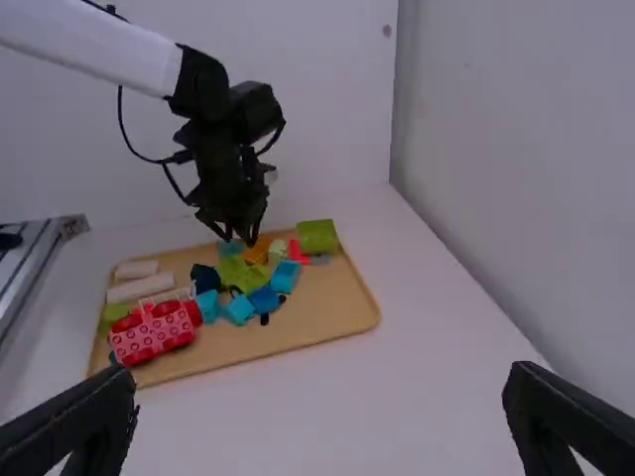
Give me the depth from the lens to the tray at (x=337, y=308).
Maybe 55.3 cm.

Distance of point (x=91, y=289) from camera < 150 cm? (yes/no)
Yes

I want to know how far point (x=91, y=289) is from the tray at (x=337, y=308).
About 39.5 cm.

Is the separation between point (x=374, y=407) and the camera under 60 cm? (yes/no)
Yes

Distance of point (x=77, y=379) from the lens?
It's roughly 47.5 cm from the lens.

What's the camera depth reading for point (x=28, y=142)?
I'd say 65.3 cm.

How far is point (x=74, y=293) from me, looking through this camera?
Approximately 60.9 cm.

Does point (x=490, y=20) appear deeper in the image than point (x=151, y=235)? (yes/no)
No

